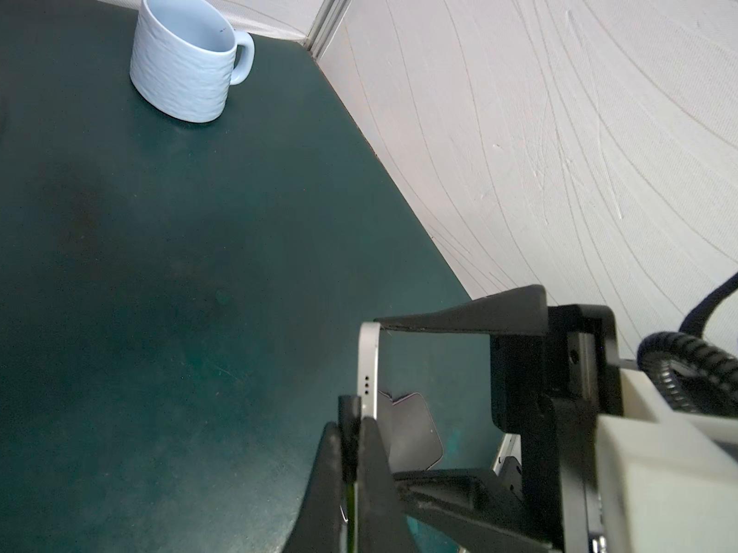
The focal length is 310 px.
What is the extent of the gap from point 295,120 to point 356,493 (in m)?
0.498

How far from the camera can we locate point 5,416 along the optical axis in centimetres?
17.7

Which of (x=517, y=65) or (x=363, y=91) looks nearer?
(x=517, y=65)

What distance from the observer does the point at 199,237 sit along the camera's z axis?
300mm

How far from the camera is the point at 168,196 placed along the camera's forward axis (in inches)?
11.66

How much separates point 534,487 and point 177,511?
228mm

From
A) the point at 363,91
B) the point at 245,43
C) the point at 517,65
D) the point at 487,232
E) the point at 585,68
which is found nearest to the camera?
the point at 245,43

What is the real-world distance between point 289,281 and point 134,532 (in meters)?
0.223

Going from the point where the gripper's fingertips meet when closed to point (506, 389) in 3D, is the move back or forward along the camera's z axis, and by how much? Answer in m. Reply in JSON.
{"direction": "forward", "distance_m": 0.075}

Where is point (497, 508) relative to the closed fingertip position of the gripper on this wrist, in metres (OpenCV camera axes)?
(0.065, 0.050, 0.051)

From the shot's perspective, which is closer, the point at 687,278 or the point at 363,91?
the point at 687,278

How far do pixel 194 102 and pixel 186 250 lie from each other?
0.165m

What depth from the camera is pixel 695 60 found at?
37.9cm

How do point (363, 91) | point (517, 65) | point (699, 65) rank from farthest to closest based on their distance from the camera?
point (363, 91) > point (517, 65) > point (699, 65)

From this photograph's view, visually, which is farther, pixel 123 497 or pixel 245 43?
pixel 245 43

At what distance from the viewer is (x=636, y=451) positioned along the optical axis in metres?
0.075

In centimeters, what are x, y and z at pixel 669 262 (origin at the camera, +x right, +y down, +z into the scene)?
(40.2, -1.9, 45.4)

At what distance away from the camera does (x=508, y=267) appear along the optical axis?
0.577 metres

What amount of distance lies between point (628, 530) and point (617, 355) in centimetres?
8.1

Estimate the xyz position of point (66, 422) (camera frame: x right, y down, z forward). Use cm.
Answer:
(-20.2, 9.1, 19.3)

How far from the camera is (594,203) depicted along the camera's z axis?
1.570ft

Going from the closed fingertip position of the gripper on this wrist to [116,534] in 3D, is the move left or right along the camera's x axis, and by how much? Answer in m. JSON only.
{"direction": "left", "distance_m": 0.153}

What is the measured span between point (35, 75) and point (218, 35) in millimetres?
179

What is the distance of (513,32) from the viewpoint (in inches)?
18.14

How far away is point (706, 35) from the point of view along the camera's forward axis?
1.210 feet

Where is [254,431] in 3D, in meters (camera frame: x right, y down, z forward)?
(-0.100, 0.125, 0.264)

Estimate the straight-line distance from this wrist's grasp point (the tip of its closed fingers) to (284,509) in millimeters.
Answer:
216
